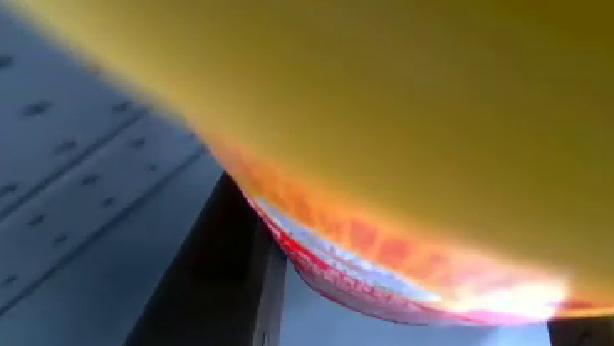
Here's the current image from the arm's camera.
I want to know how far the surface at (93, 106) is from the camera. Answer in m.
0.215 meters

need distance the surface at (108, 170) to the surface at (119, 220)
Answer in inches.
1.3 inches

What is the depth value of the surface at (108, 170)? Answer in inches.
9.6 inches

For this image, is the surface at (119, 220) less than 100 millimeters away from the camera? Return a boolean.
false

